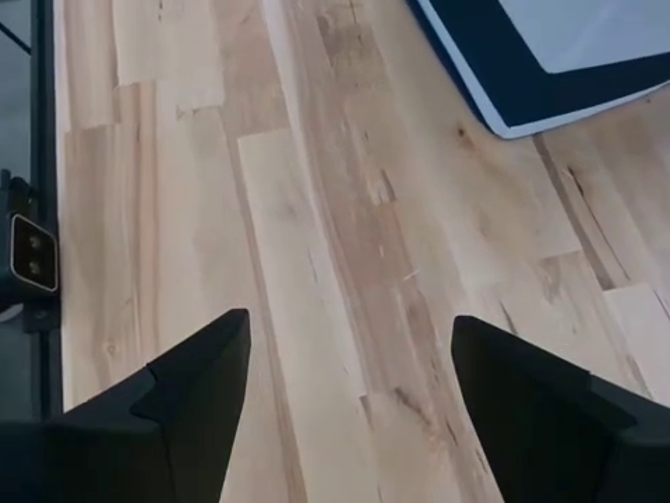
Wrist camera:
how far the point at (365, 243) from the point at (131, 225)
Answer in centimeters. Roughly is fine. 17
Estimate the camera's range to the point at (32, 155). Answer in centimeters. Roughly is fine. 34
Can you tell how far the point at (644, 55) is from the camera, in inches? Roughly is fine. 15
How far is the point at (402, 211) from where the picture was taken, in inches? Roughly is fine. 13
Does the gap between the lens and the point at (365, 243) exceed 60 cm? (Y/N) N.
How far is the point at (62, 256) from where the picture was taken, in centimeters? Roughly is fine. 31
